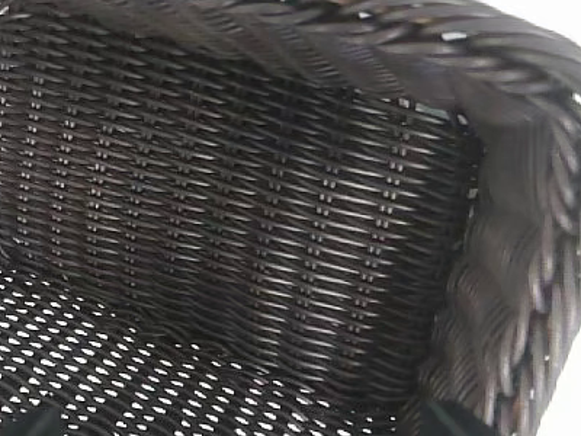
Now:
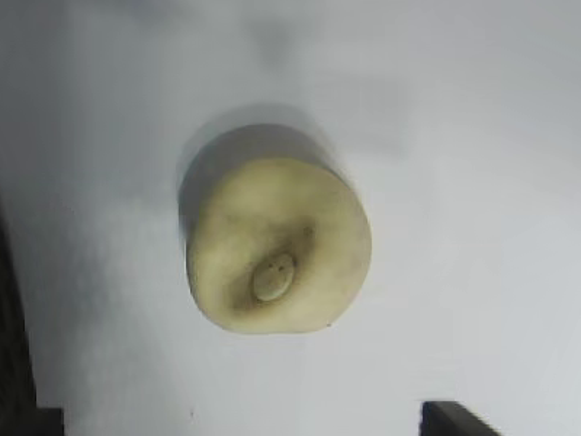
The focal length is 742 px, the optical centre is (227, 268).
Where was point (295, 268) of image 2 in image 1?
out of view
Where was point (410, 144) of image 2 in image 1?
out of view
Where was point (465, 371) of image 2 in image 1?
out of view
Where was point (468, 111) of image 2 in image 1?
out of view
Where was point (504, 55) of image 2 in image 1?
out of view
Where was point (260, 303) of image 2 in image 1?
out of view
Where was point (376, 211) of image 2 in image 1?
out of view
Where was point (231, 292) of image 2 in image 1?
out of view
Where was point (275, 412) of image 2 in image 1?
out of view
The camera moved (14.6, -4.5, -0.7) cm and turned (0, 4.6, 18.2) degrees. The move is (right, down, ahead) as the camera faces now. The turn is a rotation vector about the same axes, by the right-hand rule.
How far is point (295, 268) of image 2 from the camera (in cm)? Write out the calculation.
Same point in image 1: out of view, so can't triangulate
Estimated depth: about 22.8 cm
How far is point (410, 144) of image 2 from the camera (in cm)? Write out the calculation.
Same point in image 1: out of view, so can't triangulate
Estimated depth: about 24.6 cm
